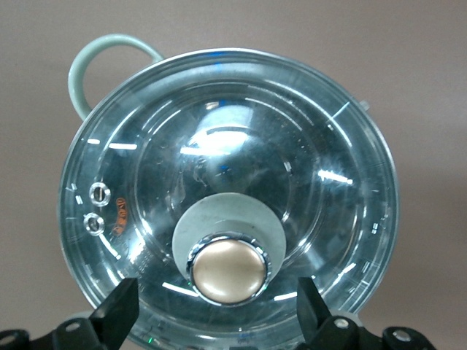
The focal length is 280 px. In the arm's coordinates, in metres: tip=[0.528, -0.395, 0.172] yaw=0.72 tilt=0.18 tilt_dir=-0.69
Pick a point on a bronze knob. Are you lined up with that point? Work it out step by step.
Bronze knob: pixel (226, 267)
Spot straight below the gripper: (218, 285)
Error right in the picture ≈ 0.005 m
Error up in the picture ≈ 0.018 m
Picture right, in the arm's axes = (cos(yaw), sin(yaw)) = (cos(0.72), sin(0.72)) = (0.752, 0.659)
Picture up, in the arm's axes = (-sin(yaw), cos(yaw)) = (-0.659, 0.752)
Move = error right × picture right + error up × picture up = 0.005 × (0.752, 0.659) + 0.018 × (-0.659, 0.752) = (-0.008, 0.017) m
Goal = tip + move = (0.528, -0.395) + (-0.008, 0.017) = (0.520, -0.378) m
Distance to move = √((-0.008)² + 0.017²) = 0.019 m
Lined up (within 0.02 m)? 0.019 < 0.02, so yes
